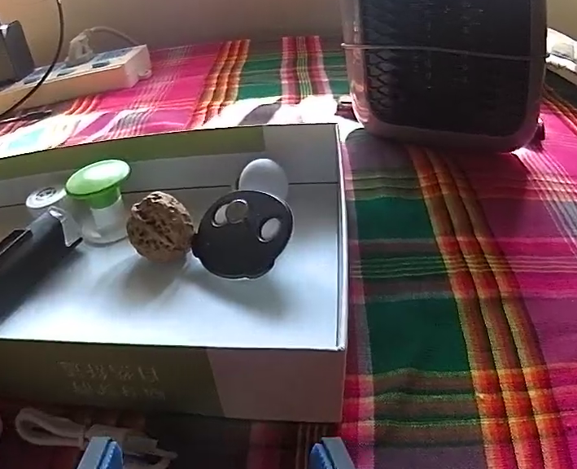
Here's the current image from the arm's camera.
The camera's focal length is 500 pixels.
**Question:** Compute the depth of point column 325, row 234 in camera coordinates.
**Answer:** 22.7 centimetres

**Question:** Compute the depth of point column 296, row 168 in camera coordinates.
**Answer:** 25.9 centimetres

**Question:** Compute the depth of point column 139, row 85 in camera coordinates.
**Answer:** 45.5 centimetres

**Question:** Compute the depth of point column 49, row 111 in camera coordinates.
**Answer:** 42.5 centimetres

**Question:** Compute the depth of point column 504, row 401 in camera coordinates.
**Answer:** 15.2 centimetres

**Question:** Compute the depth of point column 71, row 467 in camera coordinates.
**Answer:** 13.9 centimetres

